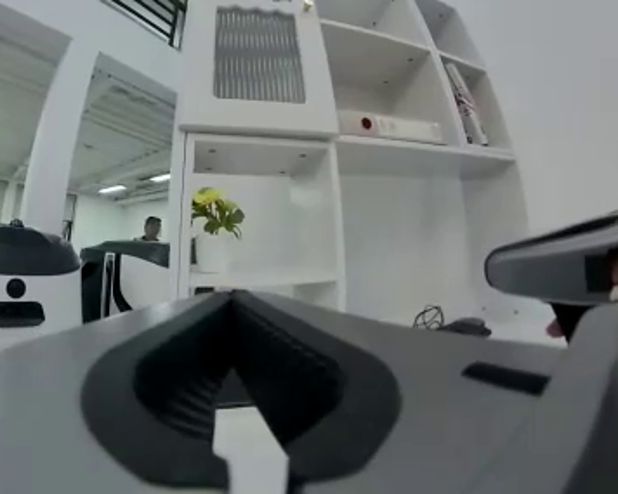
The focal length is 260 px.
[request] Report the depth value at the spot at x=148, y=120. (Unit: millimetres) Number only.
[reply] 2357
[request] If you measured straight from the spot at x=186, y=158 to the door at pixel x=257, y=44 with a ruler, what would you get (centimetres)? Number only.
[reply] 29
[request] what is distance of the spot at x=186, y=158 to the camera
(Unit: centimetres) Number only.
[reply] 38
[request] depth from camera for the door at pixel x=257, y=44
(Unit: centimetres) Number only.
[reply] 42
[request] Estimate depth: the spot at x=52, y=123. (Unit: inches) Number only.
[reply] 35
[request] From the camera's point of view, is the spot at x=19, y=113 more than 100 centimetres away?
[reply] Yes.
